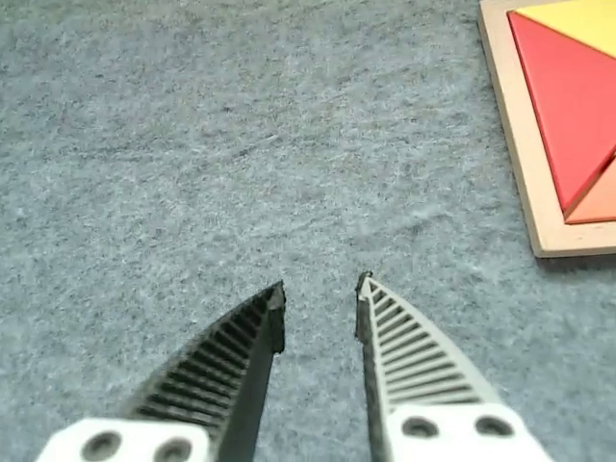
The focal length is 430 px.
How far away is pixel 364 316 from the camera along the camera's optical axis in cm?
11.4

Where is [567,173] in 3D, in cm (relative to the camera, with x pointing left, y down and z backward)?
(-9.4, -2.1, -15.8)

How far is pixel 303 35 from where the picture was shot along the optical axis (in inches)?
8.56

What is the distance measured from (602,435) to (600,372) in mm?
19

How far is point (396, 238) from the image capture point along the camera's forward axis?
0.557 ft

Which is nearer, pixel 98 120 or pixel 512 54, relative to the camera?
pixel 512 54

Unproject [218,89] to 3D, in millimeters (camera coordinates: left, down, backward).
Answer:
(43, -70, -214)

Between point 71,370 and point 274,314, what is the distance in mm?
105

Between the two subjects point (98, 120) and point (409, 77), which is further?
point (98, 120)

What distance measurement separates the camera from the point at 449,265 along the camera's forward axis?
162 mm

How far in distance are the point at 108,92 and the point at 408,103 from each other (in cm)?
15.3

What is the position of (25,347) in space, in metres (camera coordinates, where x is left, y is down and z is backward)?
(0.117, 0.049, -0.181)

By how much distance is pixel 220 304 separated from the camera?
17.2cm

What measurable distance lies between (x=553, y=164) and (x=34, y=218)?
223 mm

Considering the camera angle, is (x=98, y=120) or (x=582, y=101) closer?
(x=582, y=101)

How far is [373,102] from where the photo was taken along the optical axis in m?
0.195

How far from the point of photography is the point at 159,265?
0.602ft

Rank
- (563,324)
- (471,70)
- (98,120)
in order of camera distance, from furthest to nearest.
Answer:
1. (98,120)
2. (471,70)
3. (563,324)

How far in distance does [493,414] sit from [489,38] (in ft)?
0.545

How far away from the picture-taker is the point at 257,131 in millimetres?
201

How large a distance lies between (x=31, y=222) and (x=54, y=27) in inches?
5.01

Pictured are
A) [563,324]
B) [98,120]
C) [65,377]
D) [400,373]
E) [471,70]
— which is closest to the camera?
[400,373]

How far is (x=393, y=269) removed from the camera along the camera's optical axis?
0.165m
